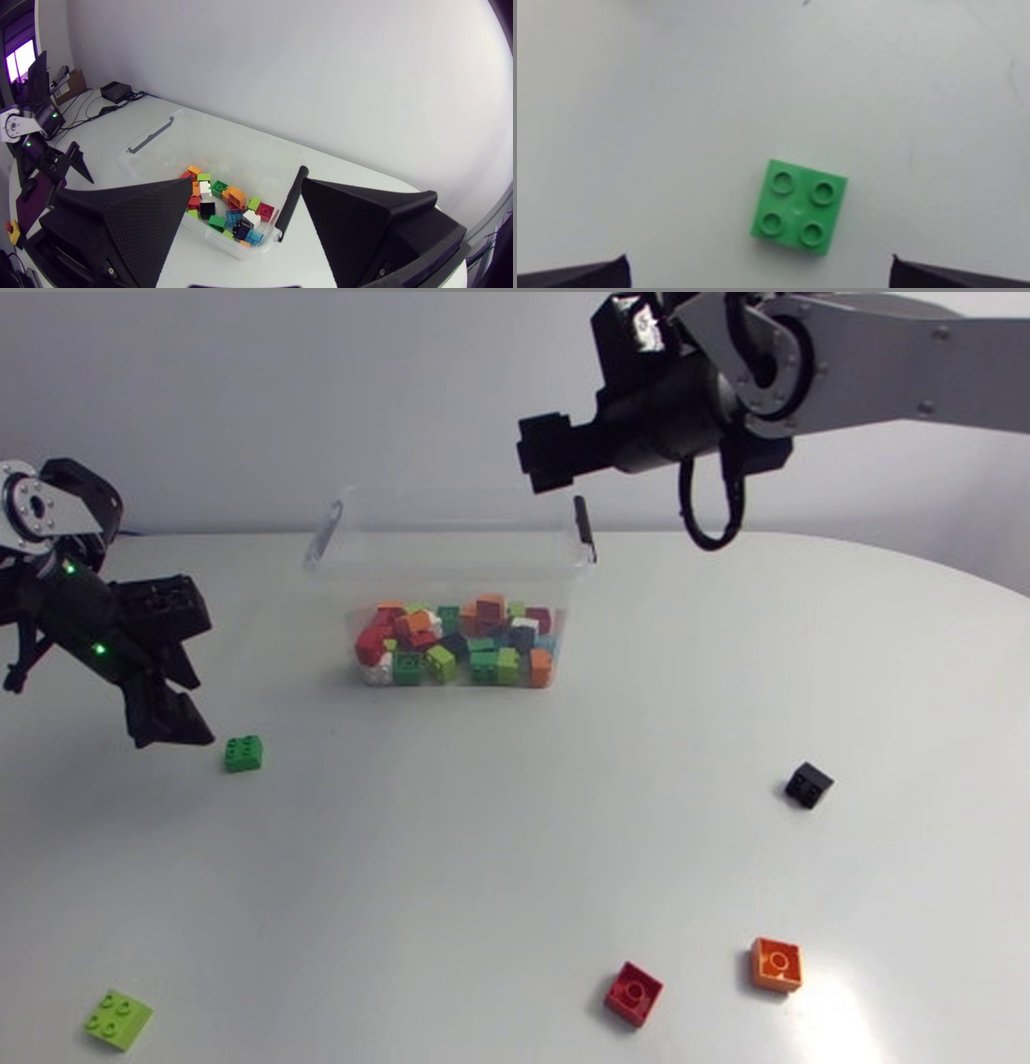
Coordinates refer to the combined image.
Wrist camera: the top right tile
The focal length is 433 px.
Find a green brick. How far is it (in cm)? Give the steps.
Position in the image: (802, 206)
Edge pixels: (787, 246), (808, 169)
Size in pixels = √((808 - 787)² + (246 - 169)²) = 80 px
Real size ≈ 3.1 cm
Distance = focal length × real size / size in pixels = 433 × 3.1 / 80 = 16.8 cm
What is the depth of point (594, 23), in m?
0.209
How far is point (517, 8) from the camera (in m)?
0.220
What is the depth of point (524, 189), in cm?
20.7
